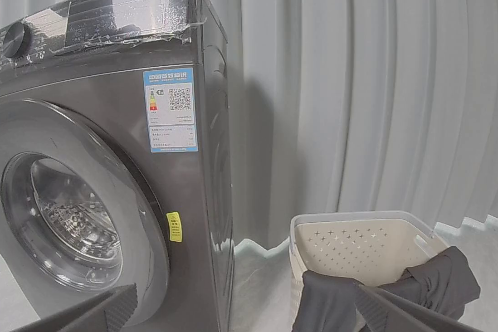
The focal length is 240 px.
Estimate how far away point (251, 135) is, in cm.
88.6
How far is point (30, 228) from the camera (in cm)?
41.5
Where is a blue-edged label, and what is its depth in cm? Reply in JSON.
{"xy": [169, 90], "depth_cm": 28.4}
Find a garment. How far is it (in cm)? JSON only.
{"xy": [441, 284], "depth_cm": 35.8}
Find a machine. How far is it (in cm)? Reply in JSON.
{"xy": [90, 108], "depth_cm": 29.3}
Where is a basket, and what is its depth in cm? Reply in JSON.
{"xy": [368, 248], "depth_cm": 63.8}
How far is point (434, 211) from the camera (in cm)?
92.2
